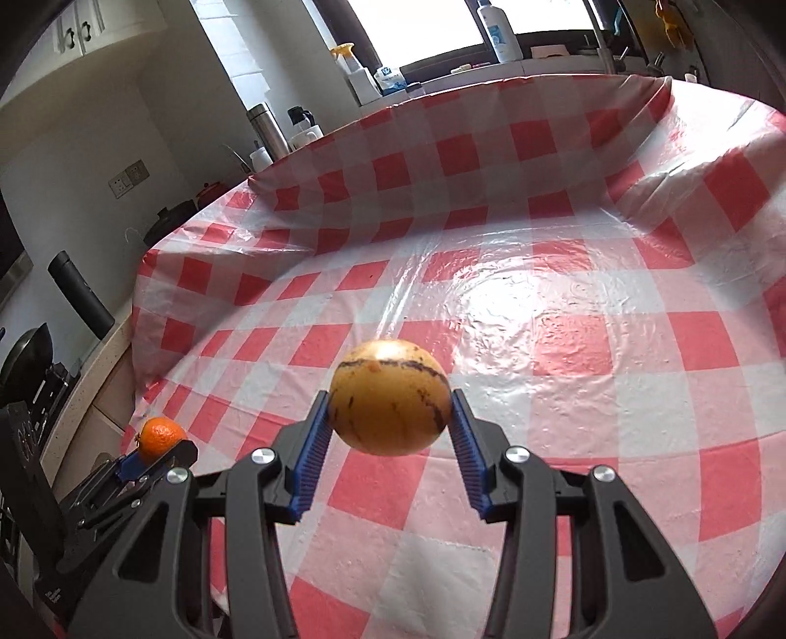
Q1. How far should the jaws open to grab the yellow fruit seen at x=388, y=404? [cm]
A1. 4.3 cm

Q2. The orange fruit seen at x=159, y=433 to the yellow fruit seen at x=388, y=404, how far? [cm]
A2. 17.4 cm

Q3. Depth to the orange fruit seen at x=159, y=433, please. [cm]
A3. 15.1 cm

